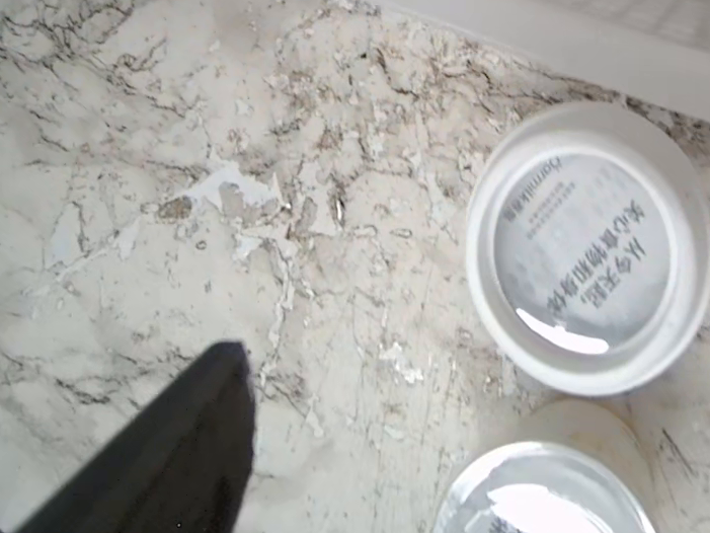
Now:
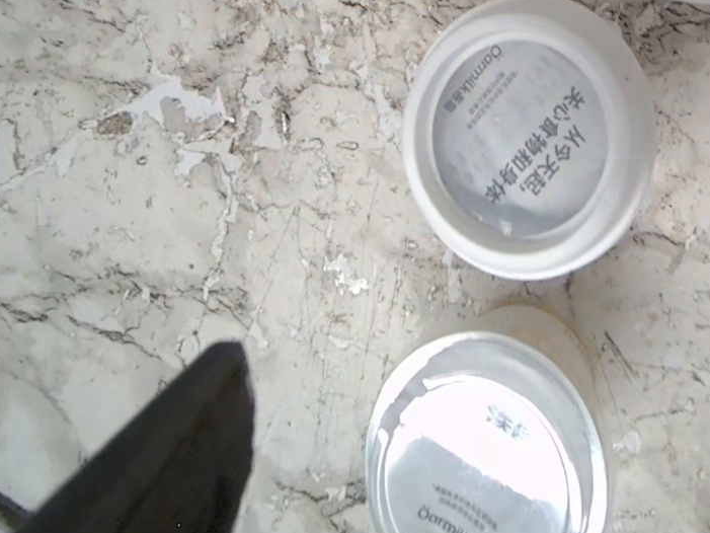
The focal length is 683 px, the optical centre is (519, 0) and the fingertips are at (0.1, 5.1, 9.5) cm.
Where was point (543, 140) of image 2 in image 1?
[603, 251]
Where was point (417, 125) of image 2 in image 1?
[479, 236]
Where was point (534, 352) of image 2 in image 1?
[597, 464]
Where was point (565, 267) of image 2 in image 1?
[627, 384]
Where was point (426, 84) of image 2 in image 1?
[488, 196]
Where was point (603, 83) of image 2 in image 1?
[663, 198]
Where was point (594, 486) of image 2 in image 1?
out of view
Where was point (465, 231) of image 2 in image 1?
[526, 345]
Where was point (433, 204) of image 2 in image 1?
[494, 316]
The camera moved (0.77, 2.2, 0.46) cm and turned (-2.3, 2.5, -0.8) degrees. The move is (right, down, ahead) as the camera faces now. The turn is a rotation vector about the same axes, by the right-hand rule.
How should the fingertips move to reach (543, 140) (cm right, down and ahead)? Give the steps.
Same point in image 1: (603, 251)
Lens distortion: small, but non-square pixels can throw off triangulation
Depth ≈ 18.9 cm
Right of the camera ≈ 0.7 cm
Down from the camera ≈ 3.6 cm
From the fingertips = (right, down, depth) − fingertips = (0.7, 3.6, 18.9) − (0.1, 5.1, 9.5) = (0.6, -1.5, 9.4) cm
Would the fingertips close on that exact spot? no
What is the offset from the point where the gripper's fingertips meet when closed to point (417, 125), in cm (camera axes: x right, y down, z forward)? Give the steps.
Same point in image 1: (479, 236)
Lens distortion: small, but non-square pixels can throw off triangulation
Depth ≈ 18.6 cm
Right of the camera ≈ -2.8 cm
Down from the camera ≈ 3.2 cm
From the fingertips = (right, down, depth) − fingertips = (-2.8, 3.2, 18.6) − (0.1, 5.1, 9.5) = (-2.9, -1.9, 9.1) cm
Would the fingertips close on that exact spot? no
